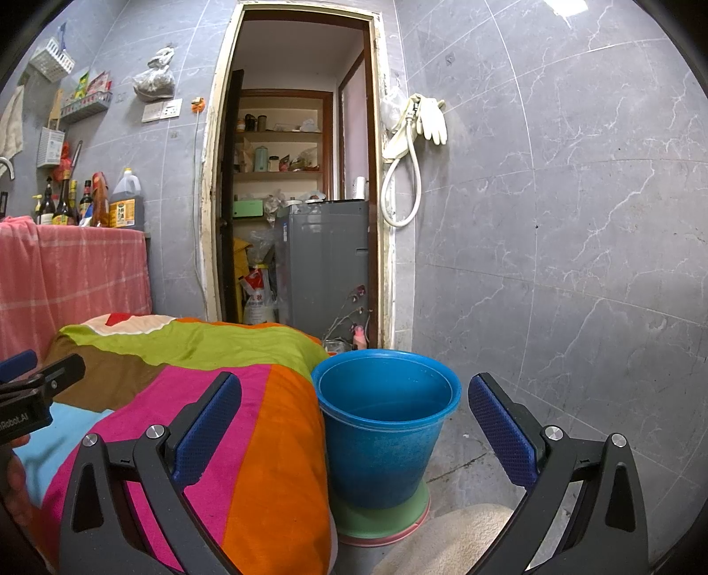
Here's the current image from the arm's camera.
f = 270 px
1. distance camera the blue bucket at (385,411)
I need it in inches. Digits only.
23.0
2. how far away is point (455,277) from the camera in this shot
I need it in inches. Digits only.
34.8
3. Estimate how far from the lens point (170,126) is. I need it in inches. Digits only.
27.8
